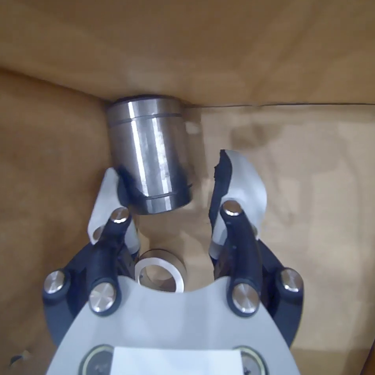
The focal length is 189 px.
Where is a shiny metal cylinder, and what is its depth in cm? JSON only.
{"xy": [147, 157], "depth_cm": 10.7}
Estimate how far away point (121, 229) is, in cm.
8.1
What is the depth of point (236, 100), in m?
0.115
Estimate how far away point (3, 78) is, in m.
0.065
